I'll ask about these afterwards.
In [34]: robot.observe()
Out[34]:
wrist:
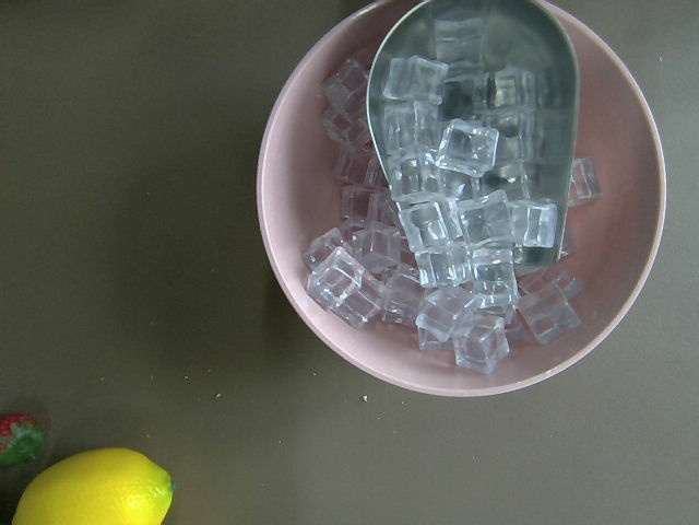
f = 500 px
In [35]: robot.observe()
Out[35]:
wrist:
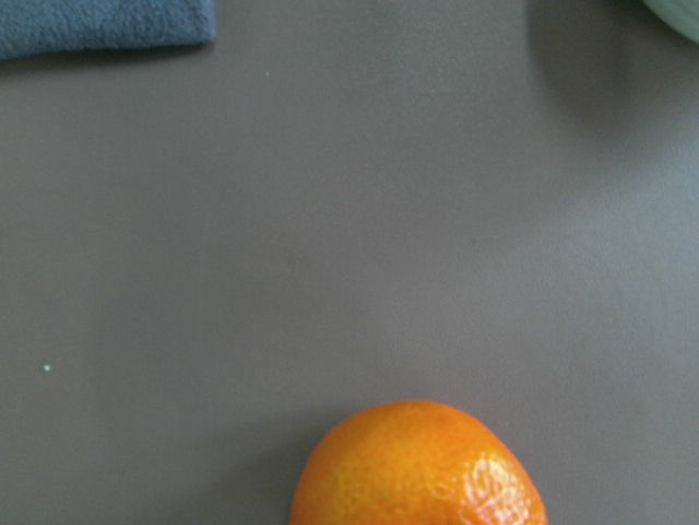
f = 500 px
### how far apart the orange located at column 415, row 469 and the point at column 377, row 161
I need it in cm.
10.7 cm

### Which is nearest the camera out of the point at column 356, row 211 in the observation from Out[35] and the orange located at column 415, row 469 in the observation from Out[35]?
the orange located at column 415, row 469 in the observation from Out[35]

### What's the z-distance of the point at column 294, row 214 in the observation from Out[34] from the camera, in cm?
28.2 cm

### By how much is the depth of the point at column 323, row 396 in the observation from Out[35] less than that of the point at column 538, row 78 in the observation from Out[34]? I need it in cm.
7.0 cm

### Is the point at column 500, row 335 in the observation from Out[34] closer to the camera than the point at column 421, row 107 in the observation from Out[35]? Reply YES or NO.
NO

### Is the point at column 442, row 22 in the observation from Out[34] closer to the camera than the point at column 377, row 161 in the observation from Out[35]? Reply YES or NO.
NO

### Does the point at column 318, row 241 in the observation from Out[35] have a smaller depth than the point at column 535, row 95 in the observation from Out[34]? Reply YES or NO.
YES

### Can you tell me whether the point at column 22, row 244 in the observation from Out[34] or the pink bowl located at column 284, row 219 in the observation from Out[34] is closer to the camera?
the pink bowl located at column 284, row 219 in the observation from Out[34]

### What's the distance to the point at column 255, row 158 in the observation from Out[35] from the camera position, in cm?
18.5 cm

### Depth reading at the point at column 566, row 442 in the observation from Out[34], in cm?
34.5 cm

